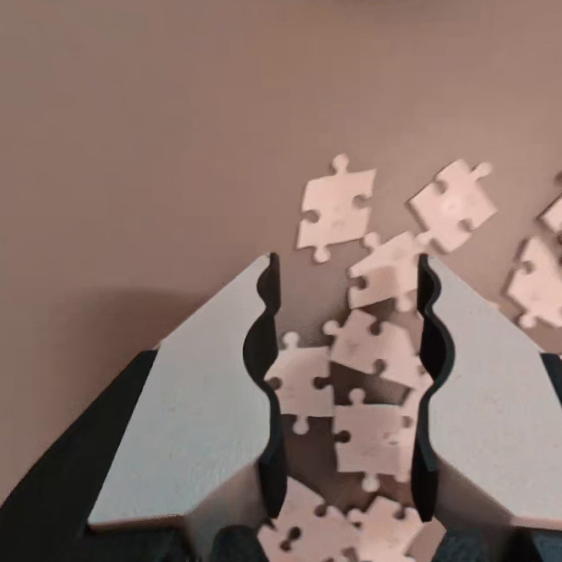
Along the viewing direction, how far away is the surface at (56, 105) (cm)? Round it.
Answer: 18
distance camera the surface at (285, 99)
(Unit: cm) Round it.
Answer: 18
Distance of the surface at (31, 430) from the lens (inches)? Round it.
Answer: 7
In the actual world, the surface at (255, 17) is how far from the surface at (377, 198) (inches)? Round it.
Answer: 3
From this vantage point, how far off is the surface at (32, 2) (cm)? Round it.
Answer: 18
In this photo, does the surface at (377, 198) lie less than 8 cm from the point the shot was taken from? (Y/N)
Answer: N
